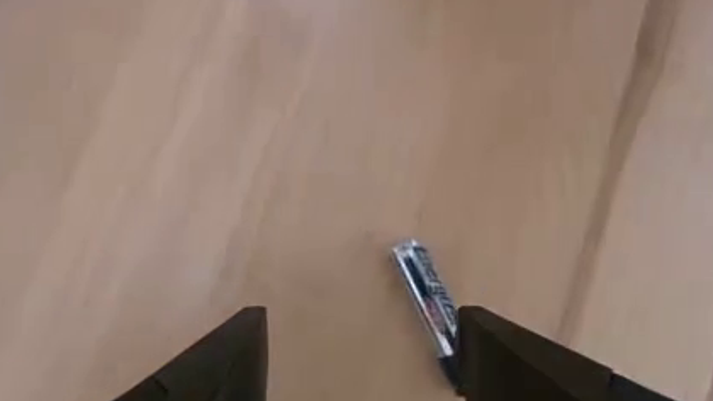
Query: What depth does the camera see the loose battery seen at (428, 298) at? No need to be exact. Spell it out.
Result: one hundred forty-nine millimetres
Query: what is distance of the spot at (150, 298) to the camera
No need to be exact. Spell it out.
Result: one hundred thirty-eight millimetres
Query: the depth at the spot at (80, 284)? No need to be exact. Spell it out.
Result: one hundred thirty-six millimetres
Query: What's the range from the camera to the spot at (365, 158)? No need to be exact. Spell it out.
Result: one hundred fifty-six millimetres
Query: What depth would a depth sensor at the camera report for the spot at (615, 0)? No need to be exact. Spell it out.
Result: one hundred eighty millimetres
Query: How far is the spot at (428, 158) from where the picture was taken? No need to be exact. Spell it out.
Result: one hundred fifty-nine millimetres
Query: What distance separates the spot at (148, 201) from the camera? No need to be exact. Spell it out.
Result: one hundred forty-three millimetres
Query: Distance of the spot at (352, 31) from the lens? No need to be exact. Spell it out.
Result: one hundred sixty-two millimetres
